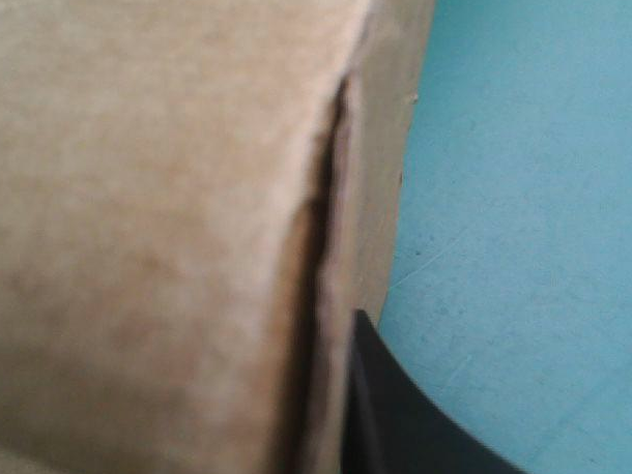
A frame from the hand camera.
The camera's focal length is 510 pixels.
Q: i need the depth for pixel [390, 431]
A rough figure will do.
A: 3 inches
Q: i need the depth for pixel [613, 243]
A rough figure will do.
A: 9 inches
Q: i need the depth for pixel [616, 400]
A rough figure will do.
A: 8 inches
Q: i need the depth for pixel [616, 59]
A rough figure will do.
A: 10 inches
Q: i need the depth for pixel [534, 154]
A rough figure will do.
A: 9 inches
